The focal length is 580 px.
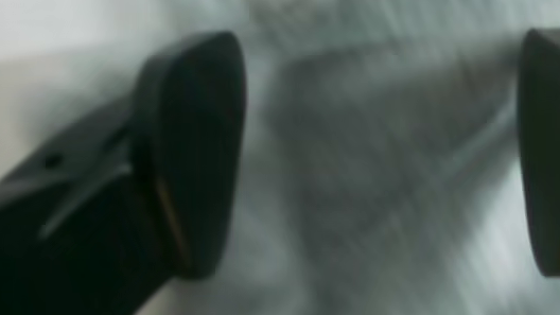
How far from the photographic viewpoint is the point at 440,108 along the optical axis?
0.136 meters

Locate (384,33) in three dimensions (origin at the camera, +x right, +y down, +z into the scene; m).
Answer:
(0.025, -0.029, 0.132)

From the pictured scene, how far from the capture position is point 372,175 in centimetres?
14.7

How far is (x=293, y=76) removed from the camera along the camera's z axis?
141 mm

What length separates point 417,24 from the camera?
12.9 centimetres

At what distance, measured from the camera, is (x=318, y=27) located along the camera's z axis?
0.442 ft

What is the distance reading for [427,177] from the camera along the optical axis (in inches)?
5.65

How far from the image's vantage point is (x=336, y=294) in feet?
0.536

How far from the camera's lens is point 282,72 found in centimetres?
14.2

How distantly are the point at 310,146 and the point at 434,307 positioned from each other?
0.057m

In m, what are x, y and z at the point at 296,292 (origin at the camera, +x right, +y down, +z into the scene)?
(0.006, 0.037, 0.166)

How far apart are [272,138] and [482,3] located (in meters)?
0.062

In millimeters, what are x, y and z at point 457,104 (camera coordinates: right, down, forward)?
(43, -13, 134)

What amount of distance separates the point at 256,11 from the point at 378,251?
70 mm

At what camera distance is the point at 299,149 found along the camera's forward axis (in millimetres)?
149

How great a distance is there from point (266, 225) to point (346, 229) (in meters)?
0.021
